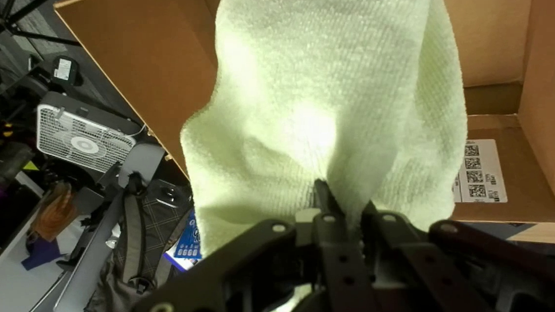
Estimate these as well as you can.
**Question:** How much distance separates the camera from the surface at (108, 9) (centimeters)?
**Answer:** Approximately 39.7 cm.

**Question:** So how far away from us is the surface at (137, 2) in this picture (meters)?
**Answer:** Approximately 0.435 m.

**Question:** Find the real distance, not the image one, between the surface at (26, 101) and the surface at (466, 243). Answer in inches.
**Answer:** Approximately 90.5 in.

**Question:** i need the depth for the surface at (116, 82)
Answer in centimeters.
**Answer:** Approximately 40.7 cm.

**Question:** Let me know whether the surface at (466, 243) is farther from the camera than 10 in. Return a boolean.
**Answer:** False

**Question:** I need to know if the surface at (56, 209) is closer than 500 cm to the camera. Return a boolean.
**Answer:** True

